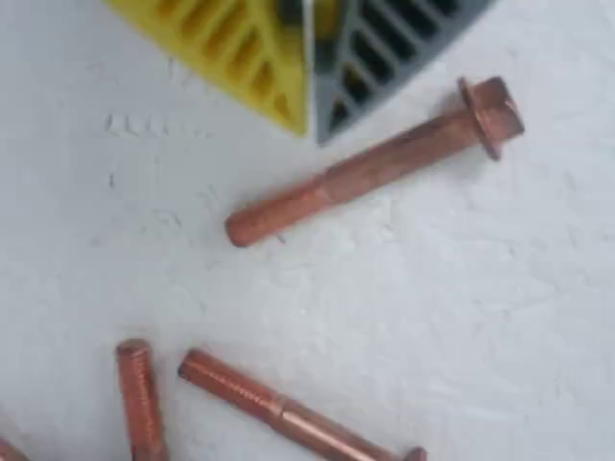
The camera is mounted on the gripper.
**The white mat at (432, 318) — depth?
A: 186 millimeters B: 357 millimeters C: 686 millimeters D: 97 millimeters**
A

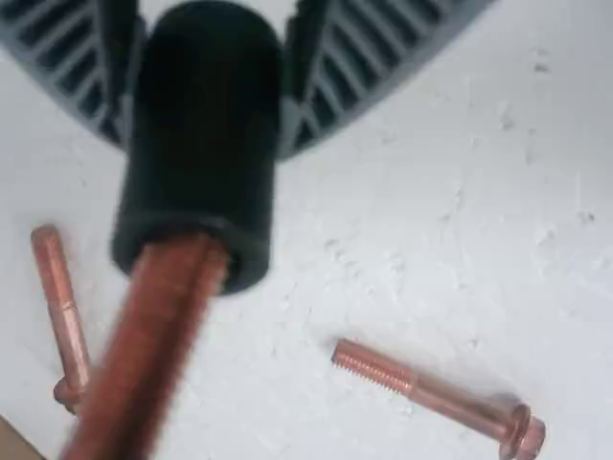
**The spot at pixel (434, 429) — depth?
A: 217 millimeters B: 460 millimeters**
A

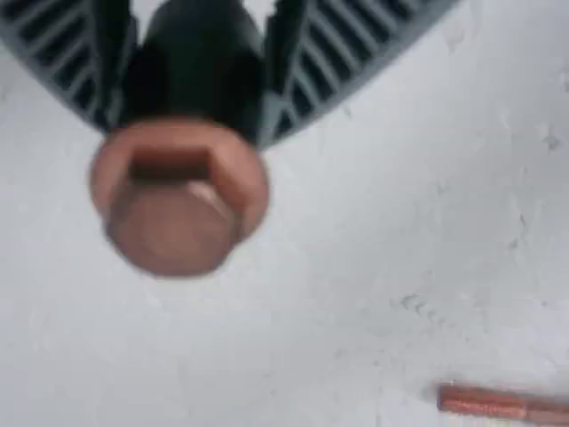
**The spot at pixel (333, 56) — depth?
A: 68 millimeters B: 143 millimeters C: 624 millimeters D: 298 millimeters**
A

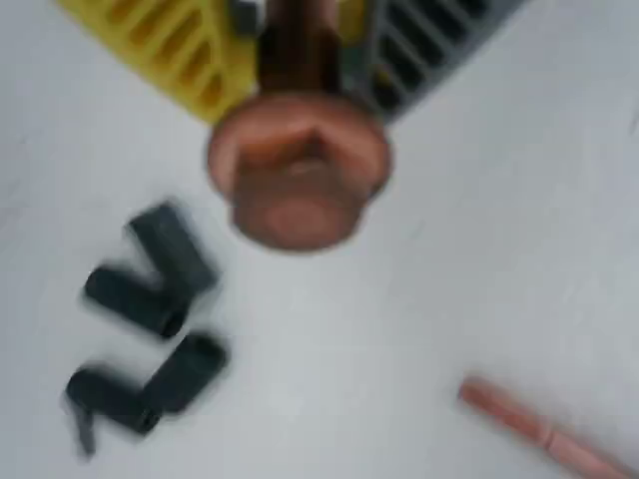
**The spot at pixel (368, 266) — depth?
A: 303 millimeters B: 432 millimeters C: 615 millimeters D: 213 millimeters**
A

